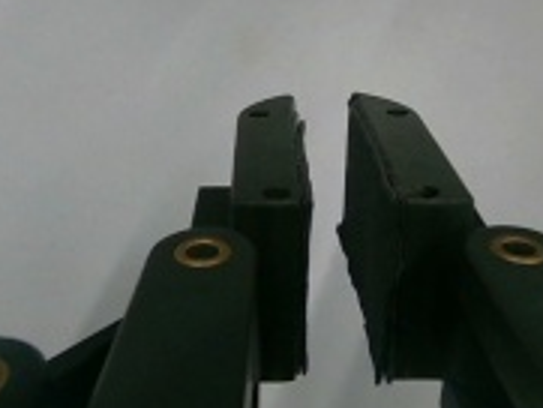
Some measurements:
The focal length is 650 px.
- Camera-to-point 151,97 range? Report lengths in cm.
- about 15 cm
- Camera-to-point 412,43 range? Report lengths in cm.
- about 16 cm
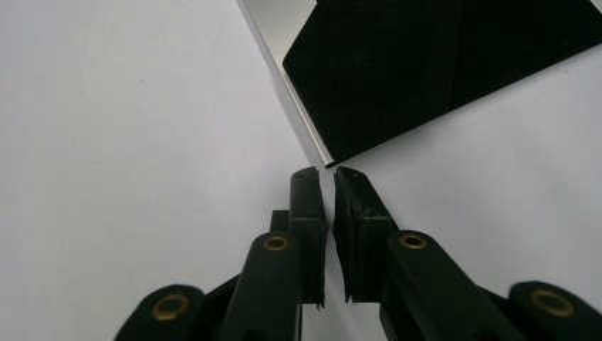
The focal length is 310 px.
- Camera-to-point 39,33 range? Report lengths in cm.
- about 15 cm
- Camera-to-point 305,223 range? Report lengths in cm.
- about 8 cm
